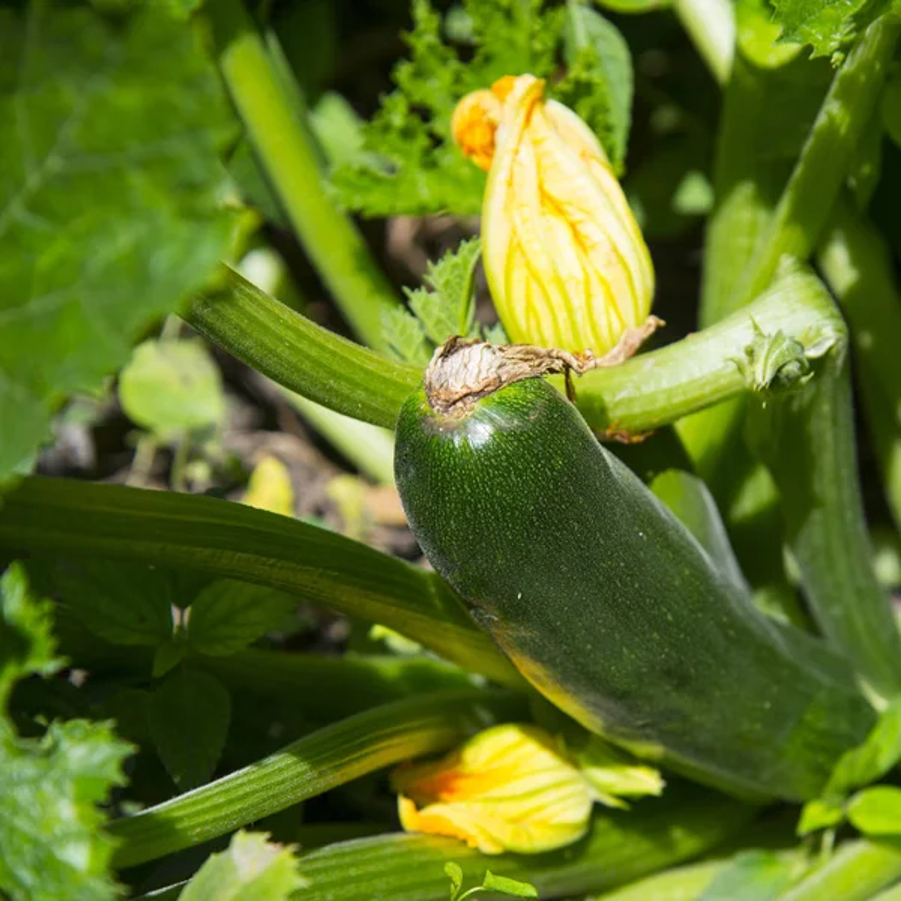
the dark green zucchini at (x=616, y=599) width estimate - 7 centimetres.
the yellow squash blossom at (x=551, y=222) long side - 10 centimetres.
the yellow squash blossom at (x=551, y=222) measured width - 5 centimetres.
